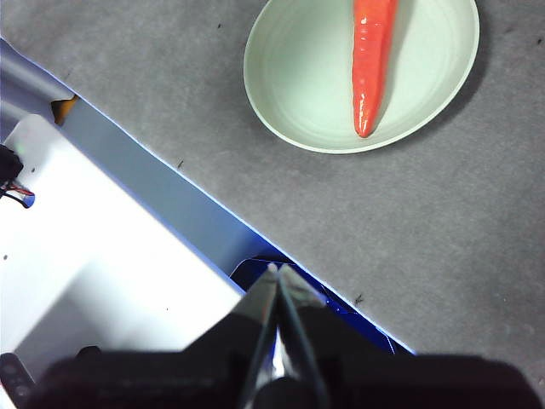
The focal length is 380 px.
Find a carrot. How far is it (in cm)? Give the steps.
Location: (373, 14)
Edge pixels: (352, 68), (386, 68)
Apparent size = 386 - 352 = 34 px
Real size ≈ 2.8 cm
Depth = focal length · real size / apparent size = 380 · 2.8 / 34 = 31.3 cm
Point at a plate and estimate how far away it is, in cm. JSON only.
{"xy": [298, 54], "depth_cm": 37.2}
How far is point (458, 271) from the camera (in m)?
0.283
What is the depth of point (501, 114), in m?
0.299
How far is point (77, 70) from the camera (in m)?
0.472
